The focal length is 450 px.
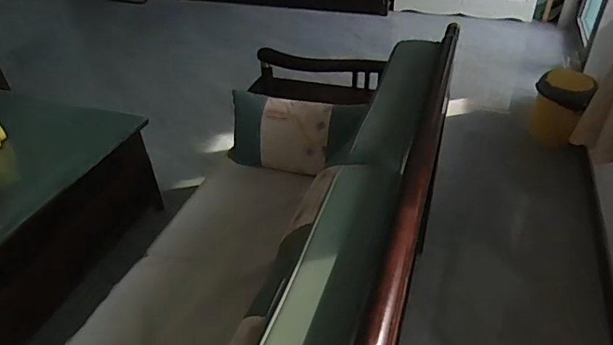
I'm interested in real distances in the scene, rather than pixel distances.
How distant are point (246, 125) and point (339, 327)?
45.56 inches

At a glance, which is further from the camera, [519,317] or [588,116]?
[519,317]

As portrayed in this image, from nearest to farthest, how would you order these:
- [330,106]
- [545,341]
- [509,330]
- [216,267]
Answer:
[216,267]
[330,106]
[545,341]
[509,330]

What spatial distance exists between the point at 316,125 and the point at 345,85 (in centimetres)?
40.3

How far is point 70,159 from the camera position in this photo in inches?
77.98

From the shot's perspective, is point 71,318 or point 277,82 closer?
point 71,318

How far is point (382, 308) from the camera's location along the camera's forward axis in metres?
0.534

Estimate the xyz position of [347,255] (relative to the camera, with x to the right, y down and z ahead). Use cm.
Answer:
(6.3, 12.7, 69.4)

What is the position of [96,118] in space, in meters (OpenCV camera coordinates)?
(-0.961, -0.247, 2.082)

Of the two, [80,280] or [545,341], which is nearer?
[80,280]

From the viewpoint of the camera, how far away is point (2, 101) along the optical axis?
1.807 meters

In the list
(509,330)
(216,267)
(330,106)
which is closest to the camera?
(216,267)

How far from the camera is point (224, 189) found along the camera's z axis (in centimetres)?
164.3

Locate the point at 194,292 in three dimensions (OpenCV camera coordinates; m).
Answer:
(-0.320, 0.343, 1.299)

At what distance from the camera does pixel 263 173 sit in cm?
171.7

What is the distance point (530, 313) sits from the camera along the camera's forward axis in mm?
2131

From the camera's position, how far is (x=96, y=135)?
207.8cm

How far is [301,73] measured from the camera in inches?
76.05

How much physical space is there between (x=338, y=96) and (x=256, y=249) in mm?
764

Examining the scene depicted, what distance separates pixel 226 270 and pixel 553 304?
1.520 meters

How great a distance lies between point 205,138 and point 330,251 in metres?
2.030

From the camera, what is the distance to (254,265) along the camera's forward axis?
1.427m

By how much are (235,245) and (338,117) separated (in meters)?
0.549
